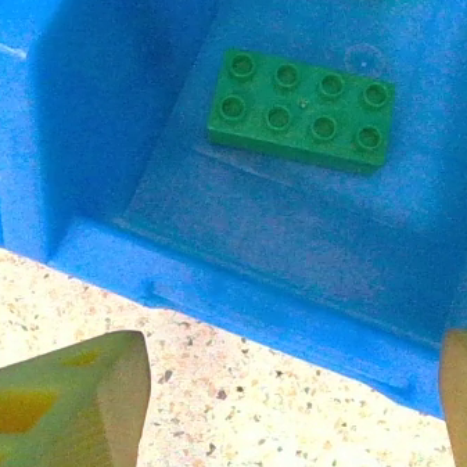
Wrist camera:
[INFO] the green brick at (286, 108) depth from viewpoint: 7 inches
